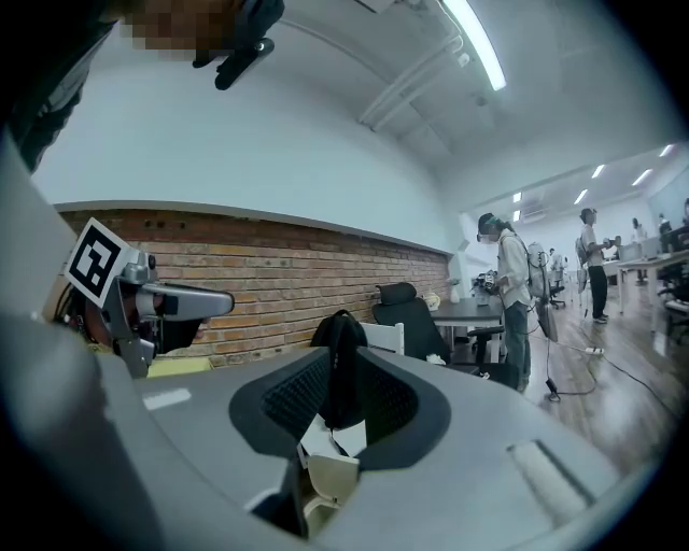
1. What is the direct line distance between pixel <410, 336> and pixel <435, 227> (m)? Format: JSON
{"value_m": 1.58}
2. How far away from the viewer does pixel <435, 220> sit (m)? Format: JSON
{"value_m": 1.97}
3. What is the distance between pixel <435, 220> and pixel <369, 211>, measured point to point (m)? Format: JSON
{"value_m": 1.33}
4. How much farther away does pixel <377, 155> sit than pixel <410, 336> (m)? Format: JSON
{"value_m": 0.50}
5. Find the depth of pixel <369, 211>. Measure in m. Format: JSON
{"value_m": 1.16}
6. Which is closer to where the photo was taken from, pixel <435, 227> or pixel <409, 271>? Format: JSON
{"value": "pixel <409, 271>"}
